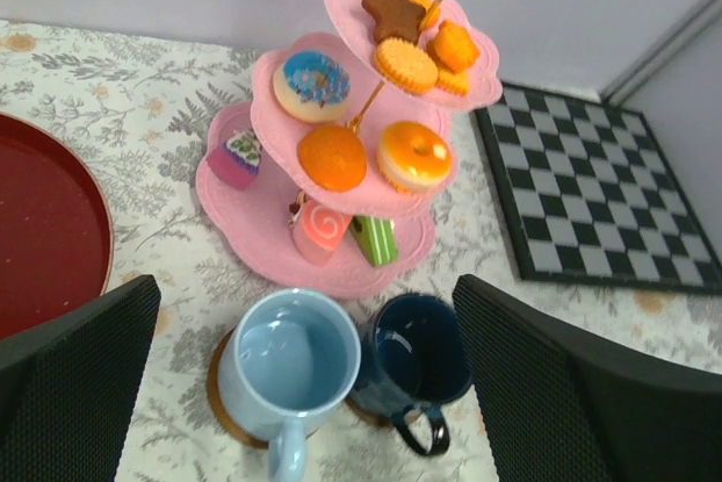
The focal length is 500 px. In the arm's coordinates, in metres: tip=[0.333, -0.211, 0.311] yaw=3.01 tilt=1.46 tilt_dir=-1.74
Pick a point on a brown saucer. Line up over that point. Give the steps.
Brown saucer: pixel (236, 432)
Where the gripper would land: (202, 442)
Offset right in the picture ≈ 0.025 m
Offset up in the picture ≈ 0.007 m
Picture right, in the arm's axes = (cos(yaw), sin(yaw)) = (cos(3.01), sin(3.01)) = (-0.991, 0.131)
Picture up, in the arm's axes = (-sin(yaw), cos(yaw)) = (-0.131, -0.991)
Move = offset right × picture right + offset up × picture up = 0.025 × (-0.991, 0.131) + 0.007 × (-0.131, -0.991) = (-0.026, -0.004) m
New position = tip + move = (0.333, -0.211) + (-0.026, -0.004) = (0.307, -0.215) m
Distance to move = √((-0.026)² + (-0.004)²) = 0.026 m
Lined up to begin with (within 0.02 m)? 0.026 ≥ 0.02, so no
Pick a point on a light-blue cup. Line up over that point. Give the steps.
Light-blue cup: pixel (290, 358)
Where the gripper would land: (202, 442)
Offset right in the picture ≈ 0.065 m
Offset up in the picture ≈ 0.068 m
Picture right, in the arm's axes = (cos(yaw), sin(yaw)) = (cos(3.01), sin(3.01)) = (-0.991, 0.131)
Picture up, in the arm's axes = (-sin(yaw), cos(yaw)) = (-0.131, -0.991)
Move = offset right × picture right + offset up × picture up = 0.065 × (-0.991, 0.131) + 0.068 × (-0.131, -0.991) = (-0.073, -0.059) m
New position = tip + move = (0.333, -0.211) + (-0.073, -0.059) = (0.260, -0.270) m
Distance to move = √((-0.073)² + (-0.059)²) = 0.094 m
Lined up to begin with (within 0.02 m)? 0.094 ≥ 0.02, so no
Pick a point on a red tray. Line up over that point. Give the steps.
Red tray: pixel (24, 211)
Where the gripper would land: (202, 442)
Offset right in the picture ≈ -0.178 m
Offset up in the picture ≈ 0.179 m
Picture right, in the arm's axes = (cos(yaw), sin(yaw)) = (cos(3.01), sin(3.01)) = (-0.991, 0.131)
Picture up, in the arm's axes = (-sin(yaw), cos(yaw)) = (-0.131, -0.991)
Move = offset right × picture right + offset up × picture up = -0.178 × (-0.991, 0.131) + 0.179 × (-0.131, -0.991) = (0.153, -0.201) m
New position = tip + move = (0.333, -0.211) + (0.153, -0.201) = (0.486, -0.412) m
Distance to move = √(0.153² + (-0.201)²) = 0.253 m
Lined up to begin with (within 0.02 m)? 0.253 ≥ 0.02, so no
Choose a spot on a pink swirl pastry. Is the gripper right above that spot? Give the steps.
Pink swirl pastry: pixel (318, 229)
Where the gripper would land: (202, 442)
Offset right in the picture ≈ 0.082 m
Offset up in the picture ≈ 0.185 m
Picture right, in the arm's axes = (cos(yaw), sin(yaw)) = (cos(3.01), sin(3.01)) = (-0.991, 0.131)
Picture up, in the arm's axes = (-sin(yaw), cos(yaw)) = (-0.131, -0.991)
Move = offset right × picture right + offset up × picture up = 0.082 × (-0.991, 0.131) + 0.185 × (-0.131, -0.991) = (-0.105, -0.173) m
New position = tip + move = (0.333, -0.211) + (-0.105, -0.173) = (0.228, -0.384) m
Distance to move = √((-0.105)² + (-0.173)²) = 0.202 m
Lined up (within 0.02 m)? 0.202 ≥ 0.02, so no
